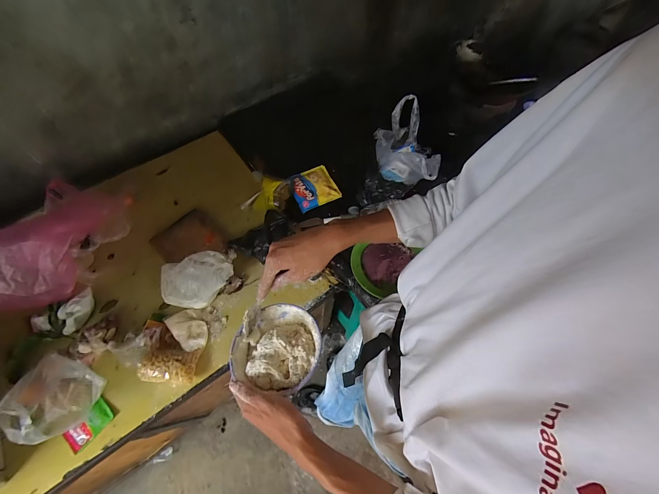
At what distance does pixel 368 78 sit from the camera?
1.280 m

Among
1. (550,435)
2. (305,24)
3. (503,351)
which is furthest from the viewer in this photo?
(305,24)

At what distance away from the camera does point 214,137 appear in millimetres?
994

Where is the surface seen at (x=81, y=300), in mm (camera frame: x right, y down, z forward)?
(-642, 138, 733)

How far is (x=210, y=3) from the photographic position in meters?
0.796

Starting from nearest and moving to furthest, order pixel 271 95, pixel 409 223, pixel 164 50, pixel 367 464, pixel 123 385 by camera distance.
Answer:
pixel 409 223 < pixel 123 385 < pixel 164 50 < pixel 271 95 < pixel 367 464

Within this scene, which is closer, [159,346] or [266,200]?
[159,346]

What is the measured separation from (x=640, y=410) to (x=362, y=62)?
1.389m

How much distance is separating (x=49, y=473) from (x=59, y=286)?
39.6 centimetres

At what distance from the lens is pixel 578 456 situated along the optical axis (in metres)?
0.166

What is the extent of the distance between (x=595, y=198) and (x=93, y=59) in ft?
3.410

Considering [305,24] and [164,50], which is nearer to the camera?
[164,50]

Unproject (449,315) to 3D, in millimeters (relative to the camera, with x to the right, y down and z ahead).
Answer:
(138, 79, 323)

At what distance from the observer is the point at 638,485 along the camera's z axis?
14.1 centimetres

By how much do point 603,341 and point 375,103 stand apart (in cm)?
135.5

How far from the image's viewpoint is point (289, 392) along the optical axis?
41.7 centimetres

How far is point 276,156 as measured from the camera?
1.346m

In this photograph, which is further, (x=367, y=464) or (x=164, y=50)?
(x=367, y=464)

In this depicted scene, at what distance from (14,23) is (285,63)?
70.6 cm

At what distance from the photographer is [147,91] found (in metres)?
0.852

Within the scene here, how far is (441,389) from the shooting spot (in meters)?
0.299

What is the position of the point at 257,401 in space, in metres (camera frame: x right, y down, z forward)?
(-0.098, 0.213, 0.390)

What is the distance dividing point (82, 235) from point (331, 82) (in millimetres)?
1051
